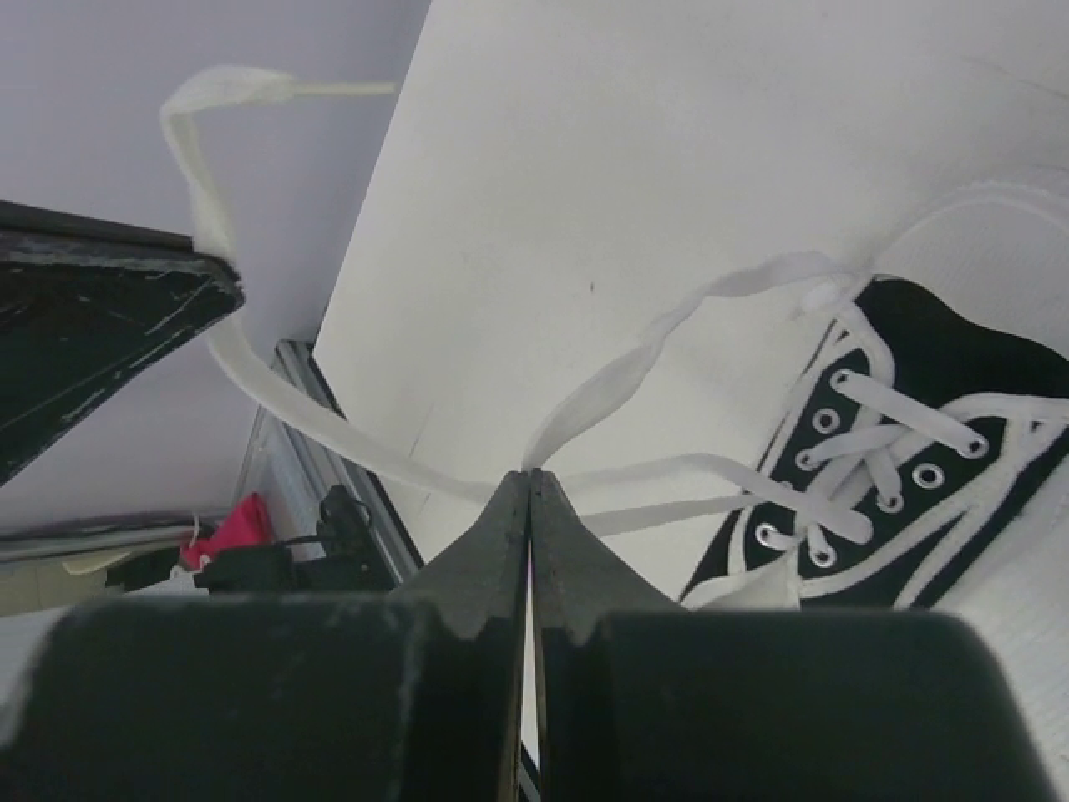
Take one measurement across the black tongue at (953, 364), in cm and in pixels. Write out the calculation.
Physical size ≈ 3.0 cm
Edges: (934, 406), (973, 325)
Apparent size = √((973 − 934)² + (406 − 325)²) = 90 px
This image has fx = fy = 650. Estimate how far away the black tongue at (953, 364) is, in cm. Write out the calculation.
Depth = focal length × physical size / apparent size = 650 × 3.0 / 90 = 21.7 cm
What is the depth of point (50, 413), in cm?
14.0
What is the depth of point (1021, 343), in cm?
20.6
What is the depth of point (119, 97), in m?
0.51
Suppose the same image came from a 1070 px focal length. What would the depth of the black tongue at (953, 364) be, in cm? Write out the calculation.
Depth = focal length × physical size / apparent size = 1070 × 3.0 / 90 = 35.7 cm
